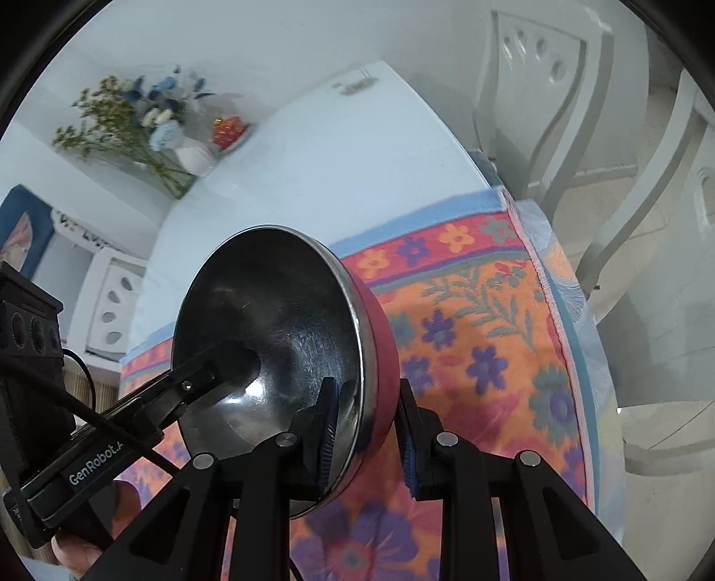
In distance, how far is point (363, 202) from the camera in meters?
0.282

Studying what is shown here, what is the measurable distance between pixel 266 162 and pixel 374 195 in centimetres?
30.8

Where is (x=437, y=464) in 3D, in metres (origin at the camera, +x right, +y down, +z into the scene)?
(0.022, 0.042, 0.069)

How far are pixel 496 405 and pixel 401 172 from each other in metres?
0.253

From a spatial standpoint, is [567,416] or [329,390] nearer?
[329,390]

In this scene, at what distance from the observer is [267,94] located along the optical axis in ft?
1.758

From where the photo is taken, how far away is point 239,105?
0.546 m

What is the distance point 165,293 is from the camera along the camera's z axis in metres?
0.452

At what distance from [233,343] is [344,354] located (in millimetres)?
63

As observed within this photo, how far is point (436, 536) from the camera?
135mm

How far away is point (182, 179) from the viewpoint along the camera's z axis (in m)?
0.642

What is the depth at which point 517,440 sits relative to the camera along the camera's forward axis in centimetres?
13.8

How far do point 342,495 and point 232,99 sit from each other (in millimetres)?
883

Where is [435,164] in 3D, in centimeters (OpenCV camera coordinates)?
(8.3, -16.8, 26.0)

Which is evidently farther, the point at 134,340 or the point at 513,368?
the point at 134,340

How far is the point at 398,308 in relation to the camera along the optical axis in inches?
8.28

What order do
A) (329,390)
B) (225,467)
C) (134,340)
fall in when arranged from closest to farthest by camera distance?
1. (225,467)
2. (329,390)
3. (134,340)
